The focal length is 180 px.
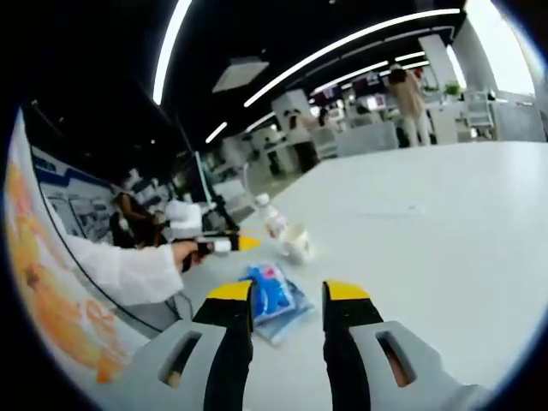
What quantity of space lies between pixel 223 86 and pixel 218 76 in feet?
1.040

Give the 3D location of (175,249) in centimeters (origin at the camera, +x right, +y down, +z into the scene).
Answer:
(-20.5, 9.3, 29.0)

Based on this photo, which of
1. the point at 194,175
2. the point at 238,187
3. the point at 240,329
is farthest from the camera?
the point at 238,187

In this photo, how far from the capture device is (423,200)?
1.297 feet

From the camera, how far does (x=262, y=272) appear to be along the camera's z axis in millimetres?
374

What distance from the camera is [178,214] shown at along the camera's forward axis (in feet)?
0.977

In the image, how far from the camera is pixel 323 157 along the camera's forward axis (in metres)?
3.045

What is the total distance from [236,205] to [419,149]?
5.391 ft

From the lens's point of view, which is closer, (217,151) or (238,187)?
(238,187)

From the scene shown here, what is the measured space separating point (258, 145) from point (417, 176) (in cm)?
477.2

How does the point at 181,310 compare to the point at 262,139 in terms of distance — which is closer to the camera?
the point at 181,310

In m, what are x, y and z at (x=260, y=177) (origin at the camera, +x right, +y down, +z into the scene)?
(-0.639, -0.636, 5.049)

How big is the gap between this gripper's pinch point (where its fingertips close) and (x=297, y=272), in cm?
29.5

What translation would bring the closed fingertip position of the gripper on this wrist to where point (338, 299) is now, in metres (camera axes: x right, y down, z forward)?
(0.017, -0.004, -0.047)

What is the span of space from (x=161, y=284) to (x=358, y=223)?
48.6cm

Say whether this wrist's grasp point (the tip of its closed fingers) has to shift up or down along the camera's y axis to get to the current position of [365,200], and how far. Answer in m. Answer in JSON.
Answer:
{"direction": "up", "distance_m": 0.054}

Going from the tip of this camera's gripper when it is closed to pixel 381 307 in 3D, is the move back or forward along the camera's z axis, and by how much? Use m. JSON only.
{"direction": "forward", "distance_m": 0.098}

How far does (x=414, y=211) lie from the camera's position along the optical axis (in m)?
0.382

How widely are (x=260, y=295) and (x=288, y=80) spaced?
522.5cm

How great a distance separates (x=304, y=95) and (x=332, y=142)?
2450 millimetres

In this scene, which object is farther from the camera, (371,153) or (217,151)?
(217,151)

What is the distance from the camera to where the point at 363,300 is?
0.076m

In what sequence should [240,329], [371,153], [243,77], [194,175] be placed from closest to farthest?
[240,329]
[194,175]
[371,153]
[243,77]

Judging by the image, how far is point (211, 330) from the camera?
5.0 cm

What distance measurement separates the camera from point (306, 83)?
428.6 cm

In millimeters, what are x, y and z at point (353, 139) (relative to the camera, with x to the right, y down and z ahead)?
(468, -405, 1110)

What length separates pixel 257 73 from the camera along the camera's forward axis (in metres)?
2.972
